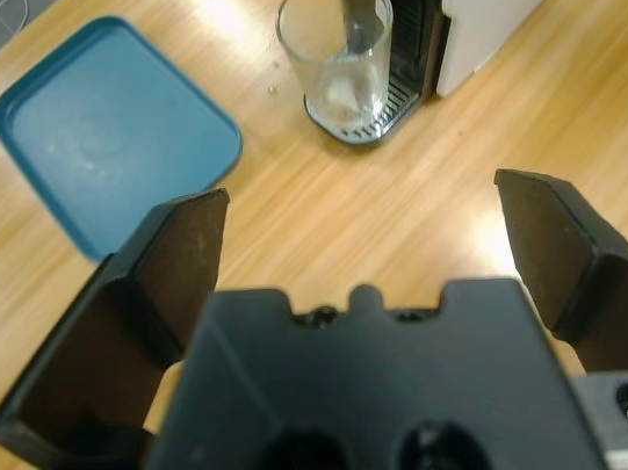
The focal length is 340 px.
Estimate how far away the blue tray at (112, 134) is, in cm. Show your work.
True span ~ 17.1 cm
Edges: (36, 189), (186, 76)
Span in pixels = sqrt((186 - 36)**2 + (189 - 76)**2) = 188 px
Distance from the camera = focal length * true span / span in pixels = 340 * 17.1 / 188 = 30.9 cm
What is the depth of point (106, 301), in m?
0.07
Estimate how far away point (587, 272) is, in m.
0.08
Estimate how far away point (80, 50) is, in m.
0.35
